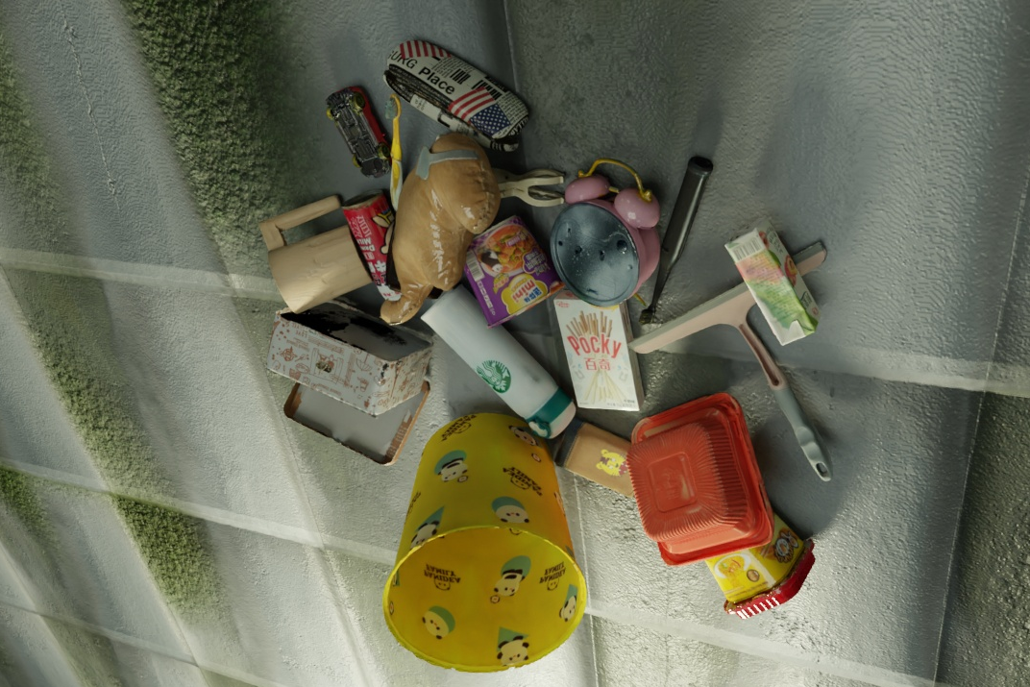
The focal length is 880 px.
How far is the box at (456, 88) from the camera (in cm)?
93.2
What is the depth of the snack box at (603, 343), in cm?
106.8
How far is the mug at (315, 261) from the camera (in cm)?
110.0
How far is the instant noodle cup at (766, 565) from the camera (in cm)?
109.6
